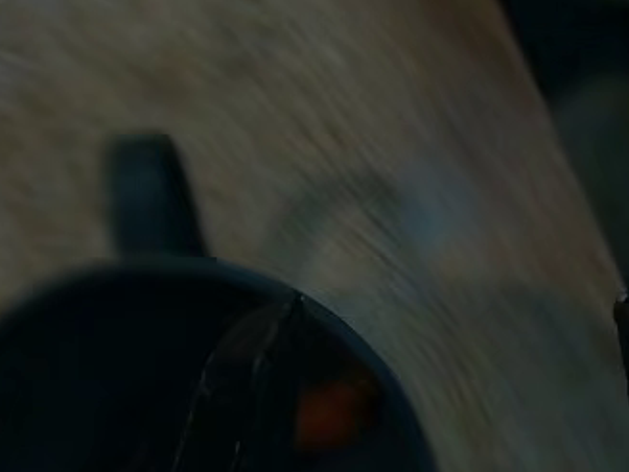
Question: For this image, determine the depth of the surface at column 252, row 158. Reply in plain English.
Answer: From the lens, the surface at column 252, row 158 is about 209 mm away.

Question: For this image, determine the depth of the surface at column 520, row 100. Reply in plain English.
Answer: From the lens, the surface at column 520, row 100 is about 207 mm away.

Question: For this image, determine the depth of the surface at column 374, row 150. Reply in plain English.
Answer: From the lens, the surface at column 374, row 150 is about 208 mm away.

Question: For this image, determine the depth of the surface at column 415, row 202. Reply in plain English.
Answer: From the lens, the surface at column 415, row 202 is about 208 mm away.

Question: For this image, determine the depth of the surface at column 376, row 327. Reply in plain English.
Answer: From the lens, the surface at column 376, row 327 is about 206 mm away.

